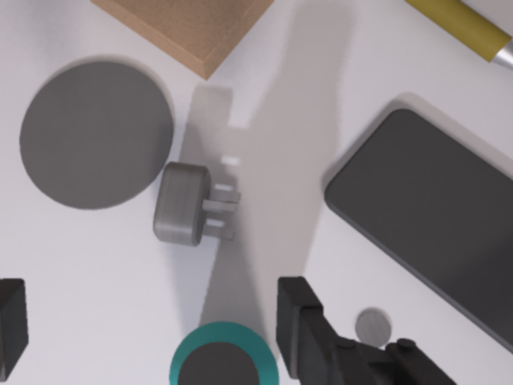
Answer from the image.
Of the bottle seen at (223, 357) and the coin seen at (373, 329), the manipulator's fingertips sit nearer to the bottle.
Lining my fingers up with the coaster seen at (96, 136) takes a sideways move of 44 millimetres to the left.
In the tool frame, the marker seen at (475, 32) is offset from the fingertips by 184 millimetres to the right, 107 millimetres up and 148 millimetres forward.
Your fingertips get to the phone seen at (444, 222) if you move the hand 155 millimetres to the right, 2 millimetres up and 108 millimetres forward.
